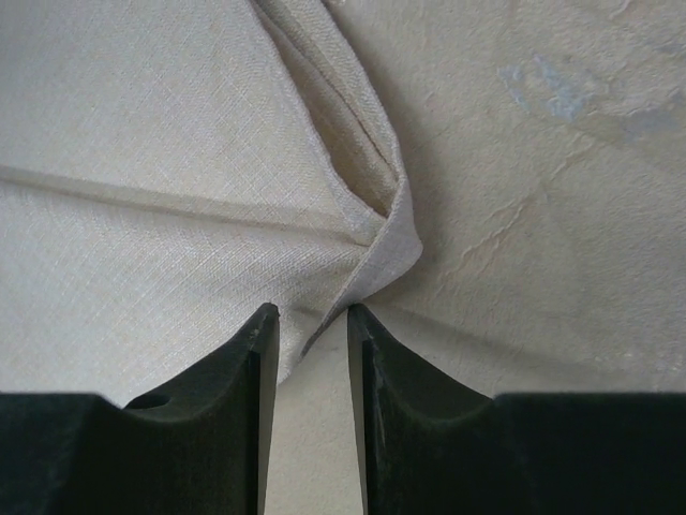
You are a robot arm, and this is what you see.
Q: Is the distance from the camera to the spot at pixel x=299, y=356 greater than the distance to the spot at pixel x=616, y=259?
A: yes
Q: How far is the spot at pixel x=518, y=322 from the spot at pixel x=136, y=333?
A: 15.8 cm
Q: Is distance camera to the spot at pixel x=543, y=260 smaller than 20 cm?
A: yes
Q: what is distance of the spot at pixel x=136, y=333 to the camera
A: 20.3 cm
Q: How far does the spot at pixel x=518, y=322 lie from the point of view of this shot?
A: 14.9 cm
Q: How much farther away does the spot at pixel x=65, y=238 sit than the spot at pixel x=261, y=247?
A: 3.6 cm
